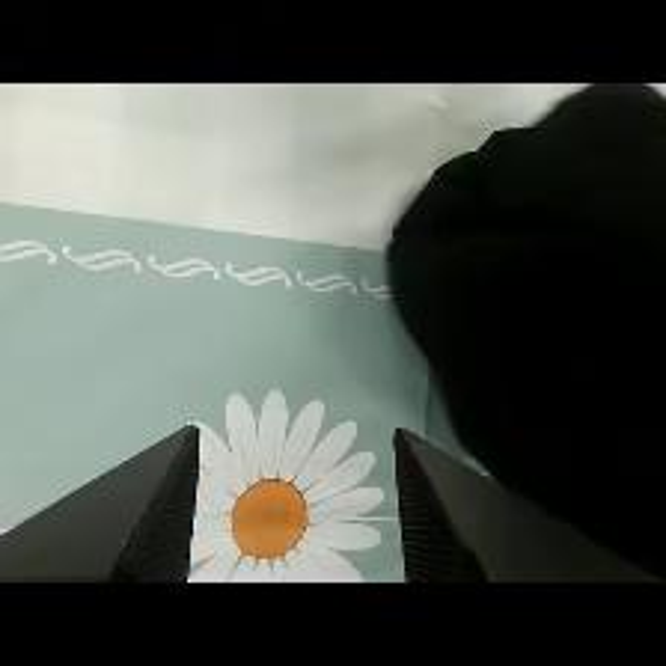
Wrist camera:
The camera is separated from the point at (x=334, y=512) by 344 millimeters.
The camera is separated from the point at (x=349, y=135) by 343 millimeters.
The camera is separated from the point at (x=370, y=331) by 351 millimeters.
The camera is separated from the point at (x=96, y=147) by 300 millimeters.
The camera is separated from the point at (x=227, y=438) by 324 millimeters.
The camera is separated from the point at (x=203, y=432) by 319 millimeters.
